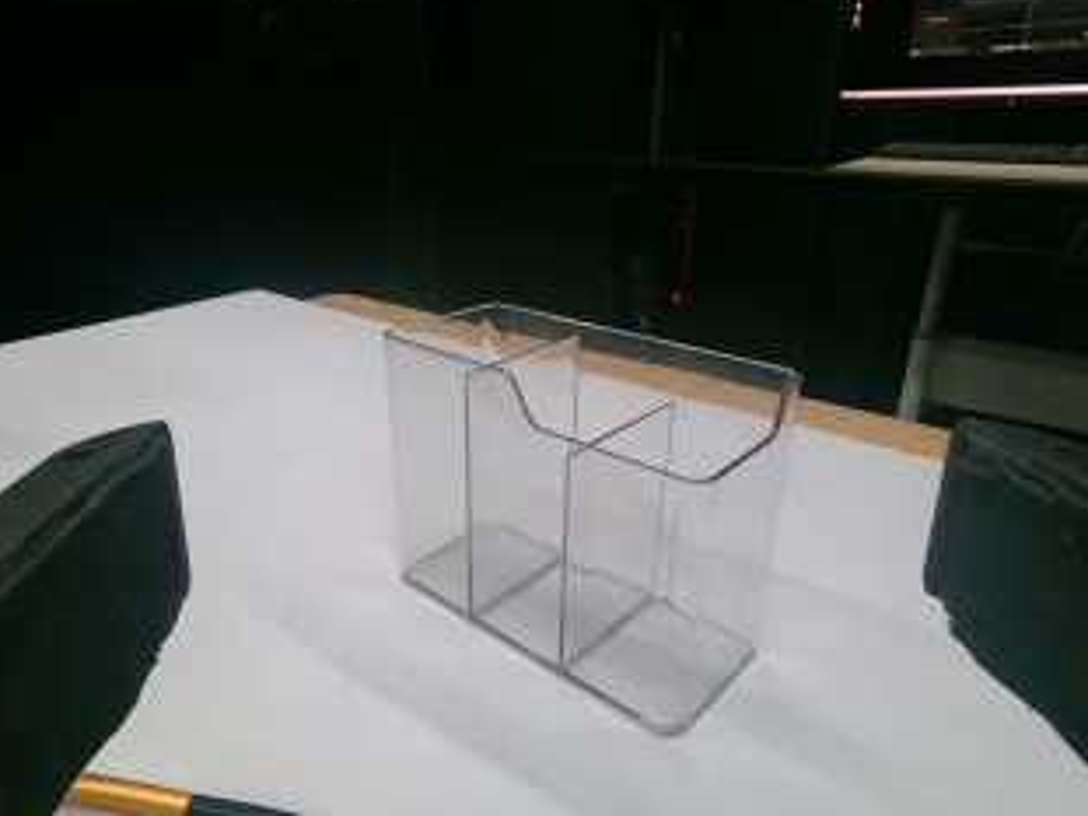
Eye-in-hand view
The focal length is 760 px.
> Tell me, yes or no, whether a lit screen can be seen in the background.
Yes, part of a lit screen can be seen at the upper right.
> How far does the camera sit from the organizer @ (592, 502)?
21.9 cm
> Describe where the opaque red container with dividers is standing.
The container with dividers is clear rather than opaque red, and it stands on a white surface.
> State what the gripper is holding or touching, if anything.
The gripper isn't holding anything; its jaws are open and apart.
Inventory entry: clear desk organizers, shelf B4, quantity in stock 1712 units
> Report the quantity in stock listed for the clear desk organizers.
The quantity in stock listed is 1712 units.
